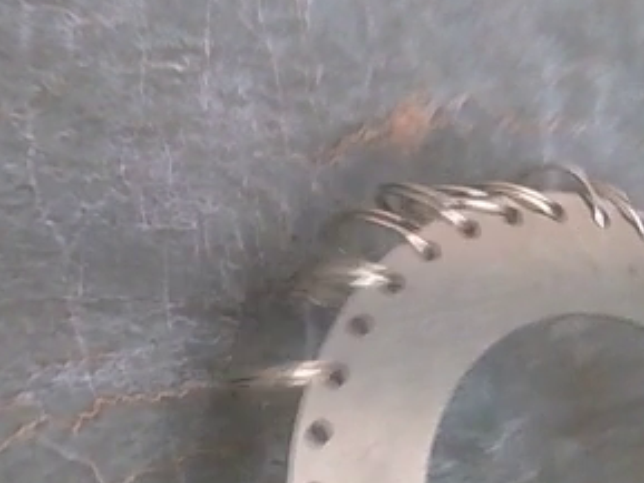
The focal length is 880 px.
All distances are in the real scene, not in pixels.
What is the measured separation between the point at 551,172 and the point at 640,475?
96 millimetres

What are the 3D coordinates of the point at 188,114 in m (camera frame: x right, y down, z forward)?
(-0.028, -0.026, 0.183)

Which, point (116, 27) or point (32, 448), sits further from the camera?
point (116, 27)

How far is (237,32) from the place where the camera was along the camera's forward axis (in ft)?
0.65

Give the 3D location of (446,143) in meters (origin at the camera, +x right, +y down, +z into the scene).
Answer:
(0.032, -0.026, 0.242)

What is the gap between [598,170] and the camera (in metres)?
0.29

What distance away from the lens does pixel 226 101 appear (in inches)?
7.53

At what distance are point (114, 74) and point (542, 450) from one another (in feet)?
0.51

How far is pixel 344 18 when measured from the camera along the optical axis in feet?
0.73

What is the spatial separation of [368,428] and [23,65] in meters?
0.09

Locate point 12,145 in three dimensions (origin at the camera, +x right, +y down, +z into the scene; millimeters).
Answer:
(-56, -18, 153)

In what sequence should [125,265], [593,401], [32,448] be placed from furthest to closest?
[593,401] → [125,265] → [32,448]

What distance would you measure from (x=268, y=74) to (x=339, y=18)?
0.03 metres

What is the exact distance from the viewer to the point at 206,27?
191 mm

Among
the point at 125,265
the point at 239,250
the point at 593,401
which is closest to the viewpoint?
the point at 125,265

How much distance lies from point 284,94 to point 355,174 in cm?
2.7

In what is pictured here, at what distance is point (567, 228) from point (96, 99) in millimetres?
102

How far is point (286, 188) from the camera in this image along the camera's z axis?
199mm

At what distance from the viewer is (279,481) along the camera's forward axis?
7.14 inches

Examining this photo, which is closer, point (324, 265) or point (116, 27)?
point (116, 27)

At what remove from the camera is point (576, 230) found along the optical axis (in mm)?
197

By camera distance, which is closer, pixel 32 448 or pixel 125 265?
pixel 32 448

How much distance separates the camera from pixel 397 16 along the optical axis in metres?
0.24
